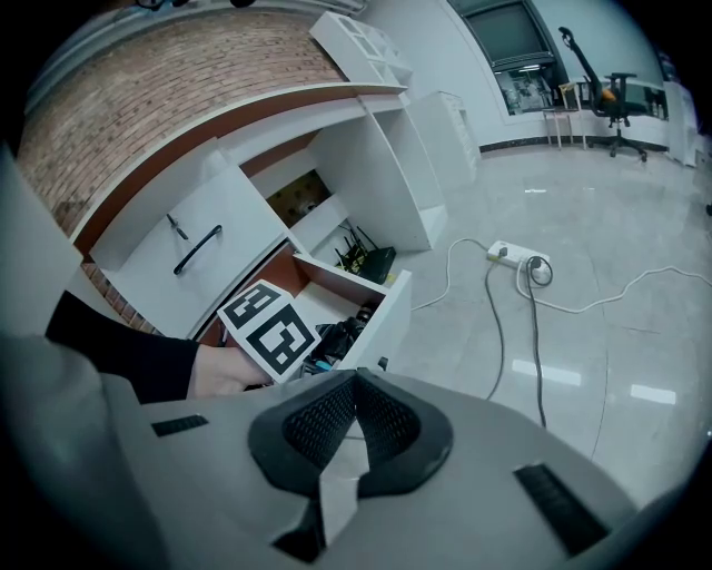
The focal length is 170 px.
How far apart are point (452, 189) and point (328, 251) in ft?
3.564

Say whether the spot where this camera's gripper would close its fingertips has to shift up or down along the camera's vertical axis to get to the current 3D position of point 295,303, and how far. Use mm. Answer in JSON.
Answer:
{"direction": "up", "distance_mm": 36}

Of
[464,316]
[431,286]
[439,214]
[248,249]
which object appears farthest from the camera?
[439,214]

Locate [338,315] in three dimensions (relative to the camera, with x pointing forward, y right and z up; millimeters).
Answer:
(364, -40, -65)

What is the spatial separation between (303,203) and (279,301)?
904 mm

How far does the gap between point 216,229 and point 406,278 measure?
1.027 ft

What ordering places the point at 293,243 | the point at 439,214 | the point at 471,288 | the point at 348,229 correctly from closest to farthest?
the point at 293,243, the point at 471,288, the point at 439,214, the point at 348,229

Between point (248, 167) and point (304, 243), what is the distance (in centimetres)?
40.3

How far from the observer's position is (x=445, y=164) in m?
1.041

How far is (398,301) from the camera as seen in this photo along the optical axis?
0.186 m

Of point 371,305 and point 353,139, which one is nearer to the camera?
point 371,305

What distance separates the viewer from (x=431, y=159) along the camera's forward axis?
3.531 feet

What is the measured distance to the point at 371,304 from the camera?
0.310 meters

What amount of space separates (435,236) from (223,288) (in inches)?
34.12

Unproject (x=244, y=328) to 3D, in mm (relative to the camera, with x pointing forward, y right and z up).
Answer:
(131, -100, -38)

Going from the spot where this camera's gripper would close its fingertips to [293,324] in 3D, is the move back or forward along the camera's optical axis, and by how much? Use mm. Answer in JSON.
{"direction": "forward", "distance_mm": 54}

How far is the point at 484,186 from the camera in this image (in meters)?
0.913

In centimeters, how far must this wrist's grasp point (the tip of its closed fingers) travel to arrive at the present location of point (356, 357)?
4.7

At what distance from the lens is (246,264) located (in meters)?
0.283

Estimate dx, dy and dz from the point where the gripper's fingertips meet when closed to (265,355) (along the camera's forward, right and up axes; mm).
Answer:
(31, -78, -11)

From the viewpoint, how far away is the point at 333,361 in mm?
250

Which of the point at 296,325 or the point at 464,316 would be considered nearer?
the point at 296,325

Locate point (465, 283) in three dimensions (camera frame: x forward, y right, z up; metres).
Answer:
(0.536, 0.387, 0.010)

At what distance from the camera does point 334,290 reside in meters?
0.380

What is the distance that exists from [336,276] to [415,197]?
0.870 meters

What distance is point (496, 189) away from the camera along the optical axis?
81.4cm

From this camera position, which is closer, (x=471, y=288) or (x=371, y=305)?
(x=371, y=305)
